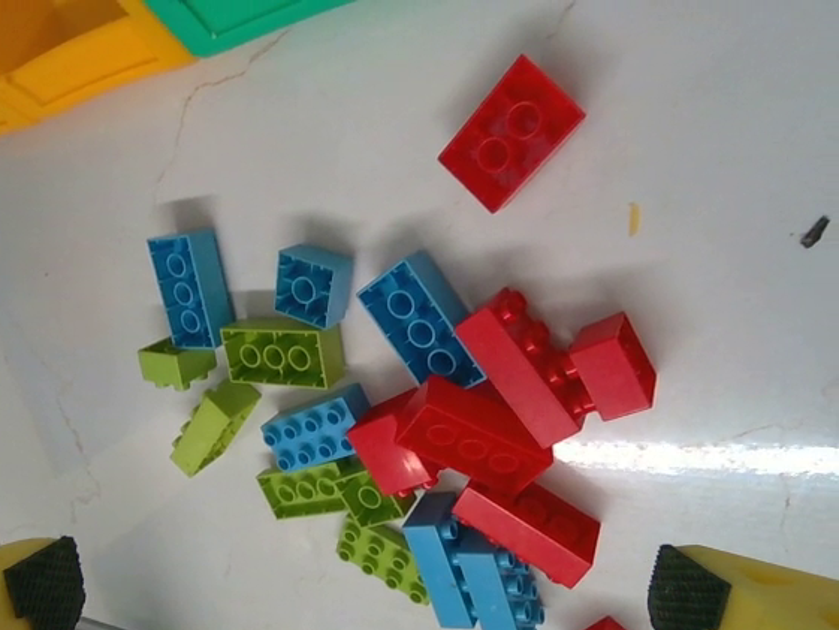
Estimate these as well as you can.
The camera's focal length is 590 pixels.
- If x runs from the photo's left edge rightward, is the blue brick at [186, 261]'s x minus the red lego at [528, 115]'s x negative?
- Yes
- If this photo were printed on thin paper and viewed through the back against a light, would the red lego at [528, 115] appear to the right or left of the blue brick at [186, 261]?
- Left
- Does the bright green bin at [208, 26] come after or before the image centre in a left-to-right scan?
- Before
